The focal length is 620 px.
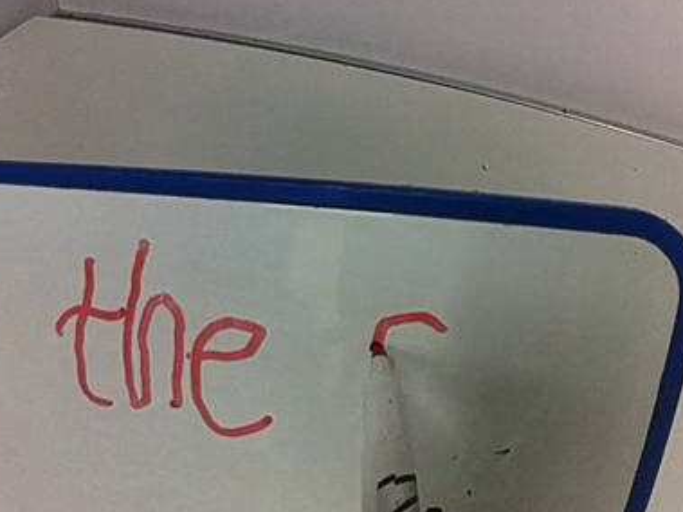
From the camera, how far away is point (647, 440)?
137 mm

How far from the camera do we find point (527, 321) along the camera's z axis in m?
0.135

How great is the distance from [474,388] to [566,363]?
0.022 metres

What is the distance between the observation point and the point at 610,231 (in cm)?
12.6

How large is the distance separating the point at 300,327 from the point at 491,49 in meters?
0.469

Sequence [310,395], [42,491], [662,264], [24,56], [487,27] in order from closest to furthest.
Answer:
[662,264]
[310,395]
[42,491]
[487,27]
[24,56]

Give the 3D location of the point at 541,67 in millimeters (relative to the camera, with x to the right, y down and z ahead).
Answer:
(180, -171, 526)

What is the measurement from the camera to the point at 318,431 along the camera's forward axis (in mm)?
152

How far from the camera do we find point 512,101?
20.26 inches

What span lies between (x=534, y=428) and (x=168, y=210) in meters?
0.101

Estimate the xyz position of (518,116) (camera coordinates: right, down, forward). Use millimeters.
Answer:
(149, -119, 503)

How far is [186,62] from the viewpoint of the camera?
59.5cm

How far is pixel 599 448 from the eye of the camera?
0.140 metres

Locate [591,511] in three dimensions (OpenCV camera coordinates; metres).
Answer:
(0.065, 0.068, 0.145)

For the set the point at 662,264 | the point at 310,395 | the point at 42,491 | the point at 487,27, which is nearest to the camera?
the point at 662,264

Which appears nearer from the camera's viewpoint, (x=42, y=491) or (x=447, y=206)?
(x=447, y=206)

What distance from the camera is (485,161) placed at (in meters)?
0.462

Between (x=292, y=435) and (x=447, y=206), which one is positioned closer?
(x=447, y=206)

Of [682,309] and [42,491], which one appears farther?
[42,491]

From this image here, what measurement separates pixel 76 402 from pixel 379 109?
404 millimetres

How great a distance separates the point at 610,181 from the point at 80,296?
40.3 cm

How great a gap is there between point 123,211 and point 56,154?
1.356ft

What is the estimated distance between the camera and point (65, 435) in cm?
16.8
